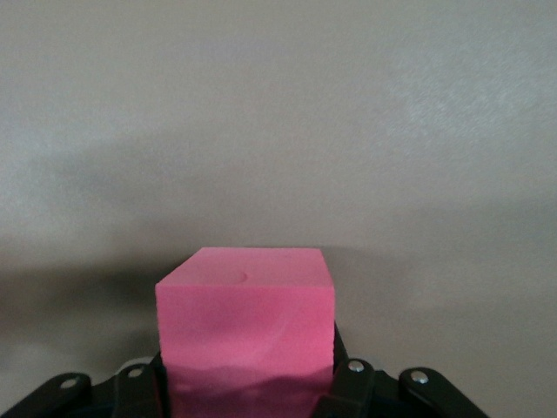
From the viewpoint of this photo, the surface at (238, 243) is 0.203 m away.
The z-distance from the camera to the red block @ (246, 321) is 0.112 m.
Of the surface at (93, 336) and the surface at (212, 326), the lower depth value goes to the surface at (212, 326).
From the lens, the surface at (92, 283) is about 0.210 m away.
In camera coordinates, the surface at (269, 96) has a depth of 0.196 m.
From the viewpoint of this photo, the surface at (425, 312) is 0.194 m away.
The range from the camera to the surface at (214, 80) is 0.199 m.
